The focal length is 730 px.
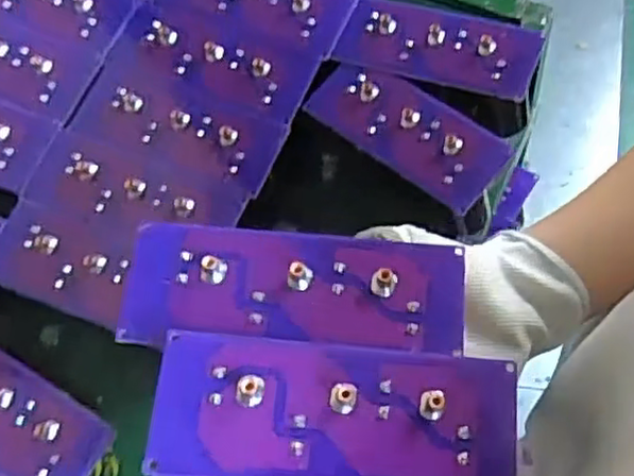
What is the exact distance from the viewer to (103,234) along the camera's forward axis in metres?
0.487

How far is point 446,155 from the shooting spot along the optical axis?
0.446 m

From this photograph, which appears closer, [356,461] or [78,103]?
[356,461]

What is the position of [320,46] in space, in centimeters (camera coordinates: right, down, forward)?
(0.5, -12.8, 50.8)

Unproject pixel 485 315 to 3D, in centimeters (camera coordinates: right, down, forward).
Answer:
(8.5, 3.9, 35.5)

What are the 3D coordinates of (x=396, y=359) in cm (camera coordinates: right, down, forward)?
(3.3, 4.9, 28.8)

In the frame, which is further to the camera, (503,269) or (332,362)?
(503,269)

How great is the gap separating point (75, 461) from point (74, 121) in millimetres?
221

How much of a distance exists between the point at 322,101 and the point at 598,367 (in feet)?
0.883

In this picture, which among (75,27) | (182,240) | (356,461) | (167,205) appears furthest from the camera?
(75,27)

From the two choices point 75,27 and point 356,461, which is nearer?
point 356,461

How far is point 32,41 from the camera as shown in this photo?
21.72 inches

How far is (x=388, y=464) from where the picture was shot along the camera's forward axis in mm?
269

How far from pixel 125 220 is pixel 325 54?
0.169 m

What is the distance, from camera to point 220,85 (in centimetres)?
51.3

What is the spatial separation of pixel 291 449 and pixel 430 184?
8.68 inches

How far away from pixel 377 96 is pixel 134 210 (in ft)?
0.564

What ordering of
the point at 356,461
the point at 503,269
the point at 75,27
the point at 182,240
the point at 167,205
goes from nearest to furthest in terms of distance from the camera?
the point at 356,461 < the point at 182,240 < the point at 503,269 < the point at 167,205 < the point at 75,27

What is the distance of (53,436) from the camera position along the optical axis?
0.440 meters

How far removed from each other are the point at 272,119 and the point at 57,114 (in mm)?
143

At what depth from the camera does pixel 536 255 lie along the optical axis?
0.378 meters

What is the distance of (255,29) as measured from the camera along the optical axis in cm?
52.6

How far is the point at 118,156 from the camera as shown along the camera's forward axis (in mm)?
506
